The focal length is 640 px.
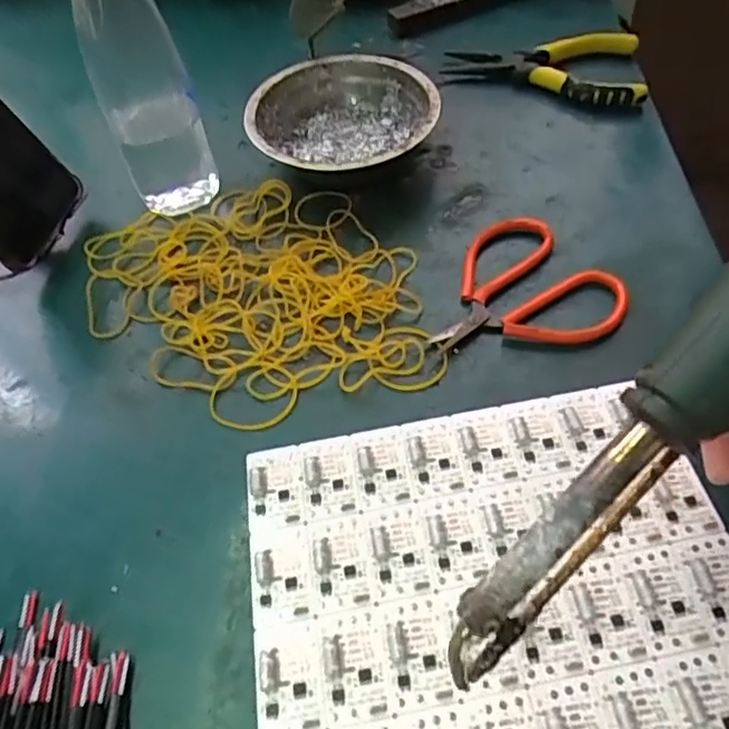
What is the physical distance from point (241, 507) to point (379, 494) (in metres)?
0.064

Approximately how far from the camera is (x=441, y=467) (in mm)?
310

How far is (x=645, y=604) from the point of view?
26.5 cm

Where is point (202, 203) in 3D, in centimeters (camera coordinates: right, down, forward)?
(-10.9, -10.9, 42.6)

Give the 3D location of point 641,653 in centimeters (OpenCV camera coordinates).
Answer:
(10.8, 11.2, 25.8)

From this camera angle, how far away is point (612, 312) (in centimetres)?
35.4

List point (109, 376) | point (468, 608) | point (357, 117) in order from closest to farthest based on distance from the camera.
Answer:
point (468, 608) → point (109, 376) → point (357, 117)

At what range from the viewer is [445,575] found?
281mm

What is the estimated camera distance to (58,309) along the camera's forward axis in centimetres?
38.6

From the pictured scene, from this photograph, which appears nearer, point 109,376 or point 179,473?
point 179,473

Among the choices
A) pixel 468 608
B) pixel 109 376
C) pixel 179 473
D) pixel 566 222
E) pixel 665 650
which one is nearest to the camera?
pixel 468 608

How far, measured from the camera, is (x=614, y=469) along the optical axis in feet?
0.656

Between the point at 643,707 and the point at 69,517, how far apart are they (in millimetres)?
256

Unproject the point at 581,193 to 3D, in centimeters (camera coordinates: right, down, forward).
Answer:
(14.1, -11.1, 40.4)

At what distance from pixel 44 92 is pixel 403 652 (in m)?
0.354

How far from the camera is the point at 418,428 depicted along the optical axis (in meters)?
0.325

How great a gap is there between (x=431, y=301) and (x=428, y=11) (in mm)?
286

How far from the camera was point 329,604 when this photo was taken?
27.9 cm

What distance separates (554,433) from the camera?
1.031ft

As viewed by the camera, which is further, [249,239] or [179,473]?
[249,239]

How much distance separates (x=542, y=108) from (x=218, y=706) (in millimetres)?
413

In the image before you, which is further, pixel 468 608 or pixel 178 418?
pixel 178 418

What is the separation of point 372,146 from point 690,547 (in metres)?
0.299
